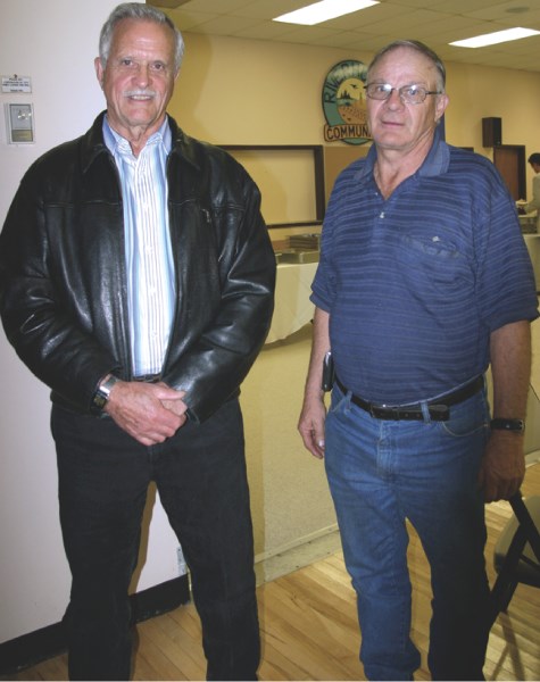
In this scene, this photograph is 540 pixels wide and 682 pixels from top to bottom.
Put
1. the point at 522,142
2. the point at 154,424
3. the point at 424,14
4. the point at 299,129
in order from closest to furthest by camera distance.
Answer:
the point at 154,424
the point at 424,14
the point at 299,129
the point at 522,142

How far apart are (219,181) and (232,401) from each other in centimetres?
53

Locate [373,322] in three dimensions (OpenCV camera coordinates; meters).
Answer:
(0.24, -0.04, 1.59)

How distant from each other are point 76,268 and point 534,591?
1.95 meters

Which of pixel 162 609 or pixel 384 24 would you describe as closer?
pixel 162 609

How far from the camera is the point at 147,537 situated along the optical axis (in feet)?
7.55

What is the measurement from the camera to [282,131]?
887 centimetres

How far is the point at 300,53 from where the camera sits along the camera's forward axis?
895cm

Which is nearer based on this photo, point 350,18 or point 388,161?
point 388,161

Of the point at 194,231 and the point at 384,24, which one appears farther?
the point at 384,24

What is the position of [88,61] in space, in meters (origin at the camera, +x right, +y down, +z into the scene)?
(-0.54, -0.82, 2.01)

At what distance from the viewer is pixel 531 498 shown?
2207 millimetres

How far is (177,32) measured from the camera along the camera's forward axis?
1.55m

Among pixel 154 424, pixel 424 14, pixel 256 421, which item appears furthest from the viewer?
pixel 424 14

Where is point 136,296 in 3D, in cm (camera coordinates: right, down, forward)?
(-30, -10, 155)

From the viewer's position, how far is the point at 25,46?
193 centimetres

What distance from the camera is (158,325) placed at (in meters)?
1.56

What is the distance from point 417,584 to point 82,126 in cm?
193

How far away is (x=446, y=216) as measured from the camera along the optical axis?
151 centimetres

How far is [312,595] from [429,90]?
5.72 ft

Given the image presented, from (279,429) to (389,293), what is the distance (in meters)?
3.02

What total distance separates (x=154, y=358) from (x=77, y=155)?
0.50 metres

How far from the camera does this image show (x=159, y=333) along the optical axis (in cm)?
156
